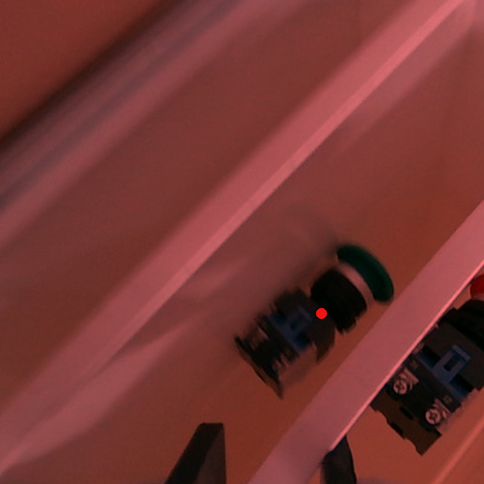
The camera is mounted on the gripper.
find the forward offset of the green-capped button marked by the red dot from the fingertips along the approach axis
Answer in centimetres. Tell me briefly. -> 9.3cm along the approach axis.
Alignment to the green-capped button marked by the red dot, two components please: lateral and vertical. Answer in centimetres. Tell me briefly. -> 1.8cm right and 2.5cm up, roughly.
